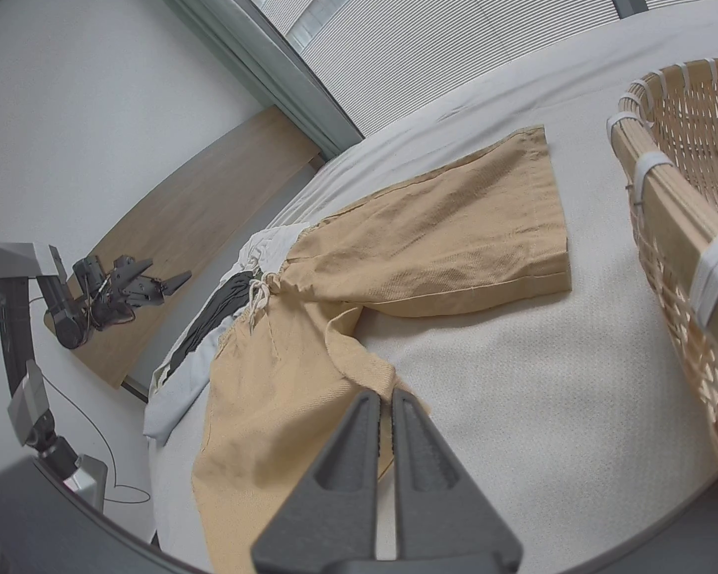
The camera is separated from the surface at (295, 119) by 1.22 meters.
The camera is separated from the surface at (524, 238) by 0.14 meters.
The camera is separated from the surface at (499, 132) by 0.28 meters.
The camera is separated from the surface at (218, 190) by 1.03 meters.
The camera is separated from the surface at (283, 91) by 1.10 meters.
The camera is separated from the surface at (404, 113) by 1.06 meters.
